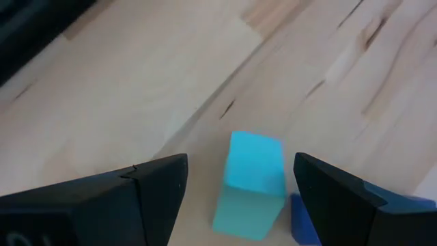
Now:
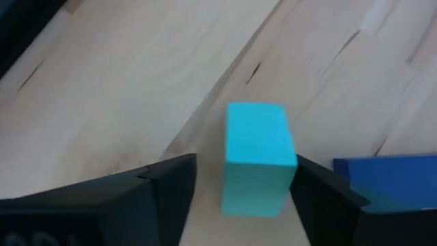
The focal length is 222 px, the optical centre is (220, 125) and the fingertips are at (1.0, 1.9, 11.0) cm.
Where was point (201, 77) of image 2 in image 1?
[181, 105]
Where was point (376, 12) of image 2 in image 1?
[340, 66]
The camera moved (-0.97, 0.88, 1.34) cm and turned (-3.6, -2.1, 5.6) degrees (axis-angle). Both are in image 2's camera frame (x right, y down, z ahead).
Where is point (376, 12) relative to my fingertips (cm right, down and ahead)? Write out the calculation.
Match in image 1: (340, 66)
Lens distortion: small
Without the rotation = (340, 66) rotated by (3.6, 2.1, -5.6) degrees = (346, 37)
Parallax in x = 346 - 376 = -30 px
Pixels from centre = 346 - 220 = 126 px
Depth = (focal length * move right - pixels from centre * move ahead) / parallax = (222 * (-0.97) - 126 * 1.34) / (-30) = (-215.34 - 168.84) / (-30) = -384.18 / (-30) = 12.8 cm
Right of the camera = (x - centre x) * depth / focal length = (376 - 220) * 12.8 / 222 = 9.0 cm
Down from the camera = (y - centre y) * depth / focal length = (12 - 125) * 12.8 / 222 = -6.5 cm
From the fingertips = (right, down, depth) - fingertips = (9.0, -6.5, 12.8) - (1.0, 1.9, 11.0) = (8.0, -8.4, 1.8) cm
Between the fingers? no
